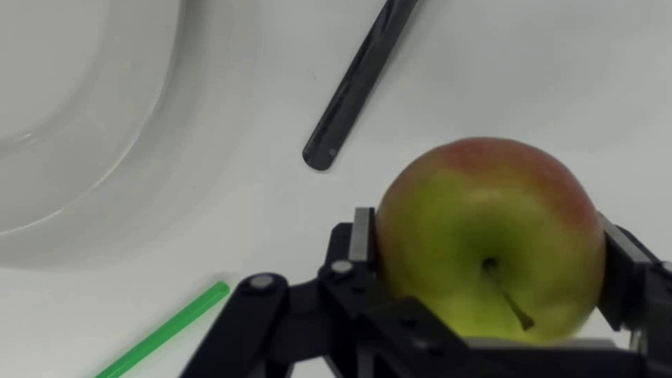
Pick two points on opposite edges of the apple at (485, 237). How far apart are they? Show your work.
Physical size ≈ 6.6 cm
Endpoints: (377, 224), (604, 252)
Size in pixels = √((604 - 377)² + (252 - 224)²) = 229 px
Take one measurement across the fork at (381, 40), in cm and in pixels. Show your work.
Physical size ≈ 1.5 cm
Endpoints: (368, 32), (396, 49)
Size in pixels = √((396 - 368)² + (49 - 32)²) = 33 px
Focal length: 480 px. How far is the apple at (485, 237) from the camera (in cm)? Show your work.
Depth = focal length · physical size / size in pixels = 480 · 6.6 / 229 = 13.8 cm
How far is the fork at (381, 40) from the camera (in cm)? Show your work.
Depth = focal length · physical size / size in pixels = 480 · 1.5 / 33 = 21.8 cm
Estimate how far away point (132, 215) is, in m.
0.249
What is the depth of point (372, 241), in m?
0.146
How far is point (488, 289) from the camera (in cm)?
13.2
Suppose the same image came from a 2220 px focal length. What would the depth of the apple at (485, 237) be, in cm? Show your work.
Depth = focal length · physical size / size in pixels = 2220 · 6.6 / 229 = 64.0 cm
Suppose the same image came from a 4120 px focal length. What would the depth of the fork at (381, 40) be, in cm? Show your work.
Depth = focal length · physical size / size in pixels = 4120 · 1.5 / 33 = 187.3 cm
